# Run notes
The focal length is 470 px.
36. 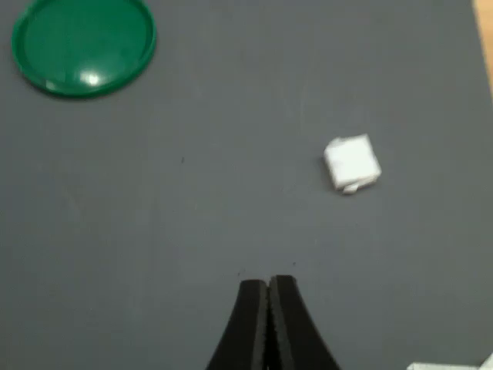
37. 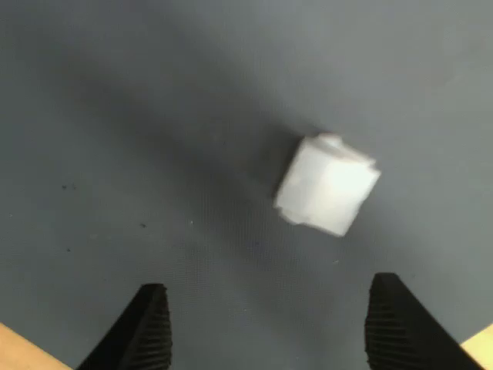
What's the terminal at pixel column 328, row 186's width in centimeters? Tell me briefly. Approximately 2.7 centimetres.
